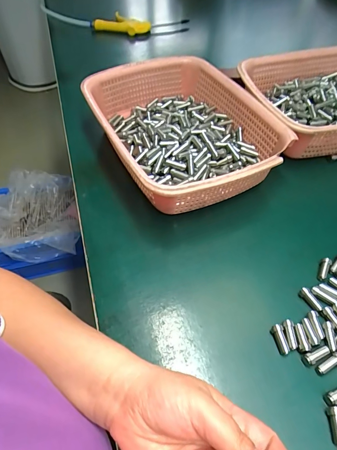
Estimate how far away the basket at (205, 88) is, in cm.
44.9
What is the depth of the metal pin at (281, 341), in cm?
29.9
